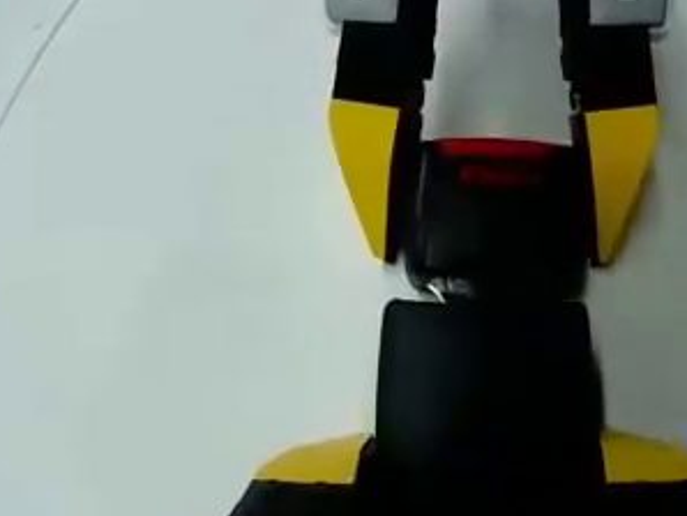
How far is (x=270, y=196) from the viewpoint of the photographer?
177 mm

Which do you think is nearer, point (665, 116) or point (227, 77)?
point (665, 116)

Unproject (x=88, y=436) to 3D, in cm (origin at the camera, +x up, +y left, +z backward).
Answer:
(-6.7, 9.9, -15.8)

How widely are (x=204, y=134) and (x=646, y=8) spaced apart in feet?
0.571

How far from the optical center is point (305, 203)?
0.565 feet

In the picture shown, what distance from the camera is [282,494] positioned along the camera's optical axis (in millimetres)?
89

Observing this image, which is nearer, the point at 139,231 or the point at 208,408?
the point at 208,408

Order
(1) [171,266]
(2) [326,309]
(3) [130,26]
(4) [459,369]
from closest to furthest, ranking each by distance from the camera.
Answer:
(4) [459,369], (2) [326,309], (1) [171,266], (3) [130,26]

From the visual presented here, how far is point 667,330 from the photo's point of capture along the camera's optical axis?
4.72 inches

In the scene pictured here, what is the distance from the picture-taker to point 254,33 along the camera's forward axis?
22.5 cm

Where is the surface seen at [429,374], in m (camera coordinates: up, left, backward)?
(-0.026, -0.018, -0.106)

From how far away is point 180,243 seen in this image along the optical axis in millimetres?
180

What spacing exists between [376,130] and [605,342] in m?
0.090

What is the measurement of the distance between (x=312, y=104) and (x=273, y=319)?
0.088 metres

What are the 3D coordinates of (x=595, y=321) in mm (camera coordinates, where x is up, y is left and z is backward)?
(-20, -72, -128)

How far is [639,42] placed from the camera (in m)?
0.101

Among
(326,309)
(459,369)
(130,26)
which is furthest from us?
(130,26)

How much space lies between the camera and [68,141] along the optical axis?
23.2 cm

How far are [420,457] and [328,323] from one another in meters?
0.065

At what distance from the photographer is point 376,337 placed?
0.477 ft

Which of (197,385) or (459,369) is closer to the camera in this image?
(459,369)

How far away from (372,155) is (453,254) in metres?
0.036

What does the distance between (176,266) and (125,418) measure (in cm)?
5.9
